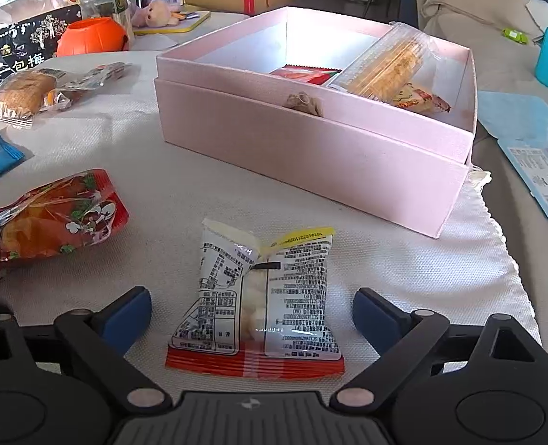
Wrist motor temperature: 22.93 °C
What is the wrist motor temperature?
The wrist motor temperature is 22.93 °C.

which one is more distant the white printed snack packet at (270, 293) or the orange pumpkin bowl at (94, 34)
orange pumpkin bowl

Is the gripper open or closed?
The gripper is open.

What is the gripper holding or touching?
Nothing, it seems

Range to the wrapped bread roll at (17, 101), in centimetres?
25.8

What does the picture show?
A robot gripper is positioned around a small snack packet on a white cloth-covered table, with an open pink box and other packets nearby.

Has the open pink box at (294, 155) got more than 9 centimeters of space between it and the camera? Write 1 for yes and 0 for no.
1

